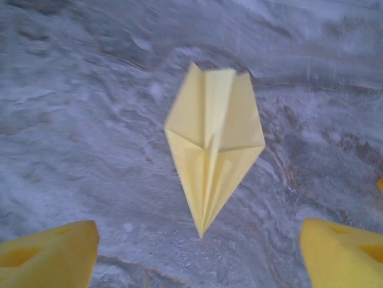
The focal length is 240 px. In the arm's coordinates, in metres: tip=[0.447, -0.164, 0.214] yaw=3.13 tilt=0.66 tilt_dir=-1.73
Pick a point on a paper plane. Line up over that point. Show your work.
Paper plane: at (212, 144)
Where the gripper would land: (179, 206)
Offset right in the picture ≈ 0.037 m
Offset up in the picture ≈ 0.070 m
Picture right, in the arm's axes = (cos(yaw), sin(yaw)) = (cos(3.13), sin(3.13)) = (-1.000, 0.012)
Picture up, in the arm's axes = (-sin(yaw), cos(yaw)) = (-0.012, -1.000)
Move = offset right × picture right + offset up × picture up = 0.037 × (-1.000, 0.012) + 0.070 × (-0.012, -1.000) = (-0.038, -0.070) m
New position = tip + move = (0.447, -0.164) + (-0.038, -0.070) = (0.409, -0.234) m
Distance to move = √((-0.038)² + (-0.070)²) = 0.080 m
Lined up already (within 0.02 m)? 0.080 ≥ 0.02, so no
